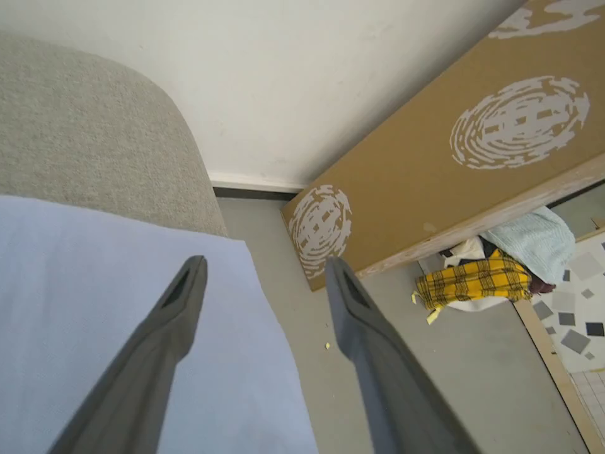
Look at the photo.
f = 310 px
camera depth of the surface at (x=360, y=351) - 78 millimetres
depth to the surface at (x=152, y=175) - 241 millimetres
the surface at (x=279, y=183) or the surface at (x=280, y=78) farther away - the surface at (x=279, y=183)
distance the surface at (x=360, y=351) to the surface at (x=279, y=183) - 745 millimetres
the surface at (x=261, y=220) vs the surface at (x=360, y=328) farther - the surface at (x=261, y=220)
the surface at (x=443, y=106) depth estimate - 542 millimetres
